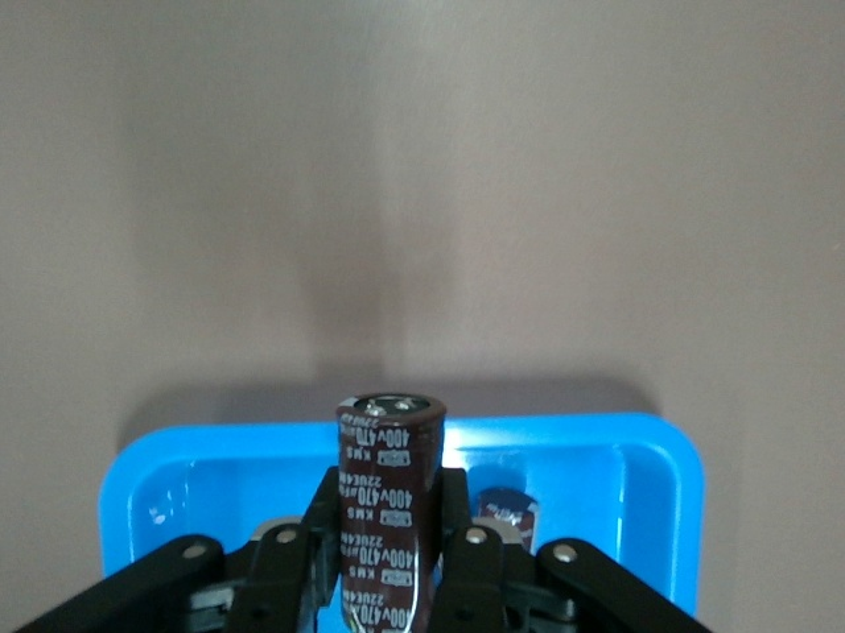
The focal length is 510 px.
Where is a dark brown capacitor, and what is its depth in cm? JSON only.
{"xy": [391, 431], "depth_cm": 12.3}
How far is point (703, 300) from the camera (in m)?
0.252
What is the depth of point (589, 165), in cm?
23.8
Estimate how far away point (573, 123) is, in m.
0.235
